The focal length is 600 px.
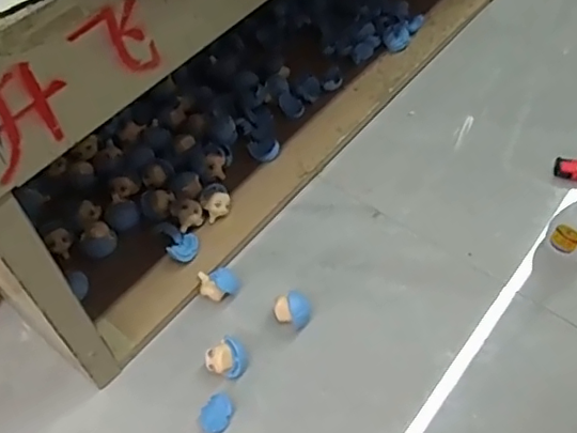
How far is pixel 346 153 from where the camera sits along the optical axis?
1.795 feet

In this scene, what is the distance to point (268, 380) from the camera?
432mm

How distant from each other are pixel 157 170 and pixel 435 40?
0.313m

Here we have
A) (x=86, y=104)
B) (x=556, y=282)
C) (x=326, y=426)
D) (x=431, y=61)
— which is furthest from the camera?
(x=431, y=61)

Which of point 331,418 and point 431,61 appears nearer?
point 331,418

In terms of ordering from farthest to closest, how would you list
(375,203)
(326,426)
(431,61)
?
(431,61) → (375,203) → (326,426)

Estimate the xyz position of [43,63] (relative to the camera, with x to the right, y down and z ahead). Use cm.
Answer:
(-10.3, -6.4, 25.4)

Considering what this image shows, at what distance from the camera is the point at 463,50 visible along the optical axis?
1.967ft

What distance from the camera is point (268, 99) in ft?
1.850

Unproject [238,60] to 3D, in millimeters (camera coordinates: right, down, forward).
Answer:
(-49, -153, 593)

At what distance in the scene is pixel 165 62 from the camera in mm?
308

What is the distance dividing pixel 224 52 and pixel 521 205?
32.0 centimetres

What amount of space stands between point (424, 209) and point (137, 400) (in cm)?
27.6

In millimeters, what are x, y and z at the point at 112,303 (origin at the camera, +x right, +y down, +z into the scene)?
(-133, 65, 457)

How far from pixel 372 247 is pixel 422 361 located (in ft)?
0.336

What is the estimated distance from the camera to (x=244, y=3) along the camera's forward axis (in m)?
0.339

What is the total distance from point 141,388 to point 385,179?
26.8 cm

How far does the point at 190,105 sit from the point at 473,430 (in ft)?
1.177

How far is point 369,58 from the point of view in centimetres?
60.5

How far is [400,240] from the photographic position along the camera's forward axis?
19.70 inches

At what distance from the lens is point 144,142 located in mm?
534

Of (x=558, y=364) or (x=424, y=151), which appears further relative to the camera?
(x=424, y=151)

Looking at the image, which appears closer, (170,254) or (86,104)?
(86,104)
